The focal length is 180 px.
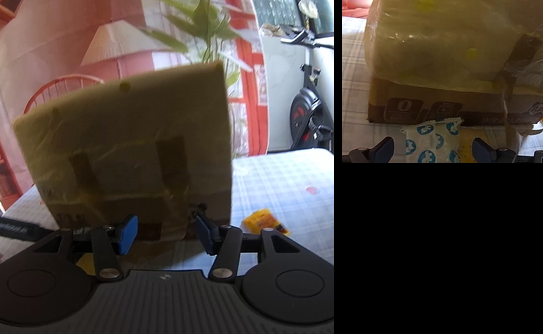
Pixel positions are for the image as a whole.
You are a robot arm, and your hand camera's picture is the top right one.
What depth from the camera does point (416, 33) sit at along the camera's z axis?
112 millimetres

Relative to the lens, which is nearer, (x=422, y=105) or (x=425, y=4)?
(x=425, y=4)

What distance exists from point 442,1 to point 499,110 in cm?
16.0

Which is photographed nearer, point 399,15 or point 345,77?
point 399,15

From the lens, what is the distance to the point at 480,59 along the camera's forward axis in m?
0.14

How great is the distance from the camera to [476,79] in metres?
0.15

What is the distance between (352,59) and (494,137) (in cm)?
24.3

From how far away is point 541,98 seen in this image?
213 mm

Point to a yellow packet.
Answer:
(469, 158)

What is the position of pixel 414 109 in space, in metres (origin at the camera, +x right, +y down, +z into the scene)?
(-0.028, 0.028, 0.175)

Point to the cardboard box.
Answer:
[473, 34]

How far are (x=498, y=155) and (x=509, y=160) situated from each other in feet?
0.04

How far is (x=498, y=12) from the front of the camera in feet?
0.36

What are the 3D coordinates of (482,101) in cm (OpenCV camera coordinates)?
(4.3, 2.1, 18.8)

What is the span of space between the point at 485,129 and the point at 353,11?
0.43 meters

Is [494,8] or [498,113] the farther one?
[498,113]

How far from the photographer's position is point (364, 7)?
423mm

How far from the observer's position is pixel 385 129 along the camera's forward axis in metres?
0.19

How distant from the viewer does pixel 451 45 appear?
0.404ft
